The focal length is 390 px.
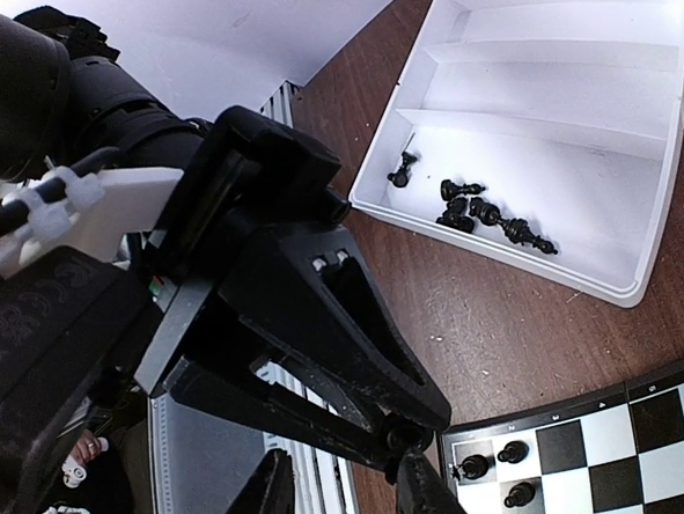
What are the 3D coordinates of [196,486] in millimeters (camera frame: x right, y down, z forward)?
(-228, 362, 517)

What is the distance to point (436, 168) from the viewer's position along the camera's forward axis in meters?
0.353

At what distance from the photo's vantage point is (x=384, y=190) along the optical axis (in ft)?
1.287

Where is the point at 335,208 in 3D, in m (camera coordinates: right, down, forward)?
(-0.002, -0.017, 0.138)

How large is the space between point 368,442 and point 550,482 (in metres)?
0.171

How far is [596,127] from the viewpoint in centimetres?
22.2

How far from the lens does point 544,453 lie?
206 millimetres

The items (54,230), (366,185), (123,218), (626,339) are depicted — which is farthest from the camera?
(366,185)

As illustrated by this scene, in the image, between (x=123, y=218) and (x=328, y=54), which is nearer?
(x=123, y=218)

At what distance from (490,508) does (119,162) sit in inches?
11.15

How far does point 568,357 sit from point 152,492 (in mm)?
800

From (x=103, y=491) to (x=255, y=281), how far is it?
943mm

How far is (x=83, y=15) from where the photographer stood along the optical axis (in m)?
0.457

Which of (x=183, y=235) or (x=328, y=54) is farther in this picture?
(x=328, y=54)

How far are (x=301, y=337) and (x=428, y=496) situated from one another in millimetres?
50

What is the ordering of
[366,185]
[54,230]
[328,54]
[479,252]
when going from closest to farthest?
1. [54,230]
2. [479,252]
3. [366,185]
4. [328,54]

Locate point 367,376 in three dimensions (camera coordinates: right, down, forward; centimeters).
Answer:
(0.7, 3.2, 10.2)

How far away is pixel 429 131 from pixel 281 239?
0.318 m

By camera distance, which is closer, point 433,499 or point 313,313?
point 433,499

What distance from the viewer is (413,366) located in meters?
0.123

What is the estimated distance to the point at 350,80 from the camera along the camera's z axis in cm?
51.1

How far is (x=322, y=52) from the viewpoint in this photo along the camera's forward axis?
613mm

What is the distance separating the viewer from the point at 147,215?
0.096m
